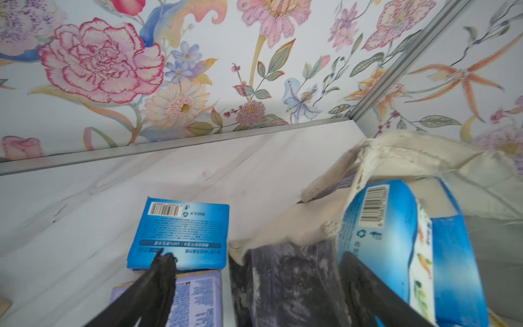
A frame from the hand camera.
**What's the along-axis gap between the gripper tips and the barcoded pack seen at [186, 228]? A rough figure will do.**
approx. 14cm

**How far left or right of the fingertips is the barcoded pack seen at [186, 228]? A rough figure will do.**
11cm left

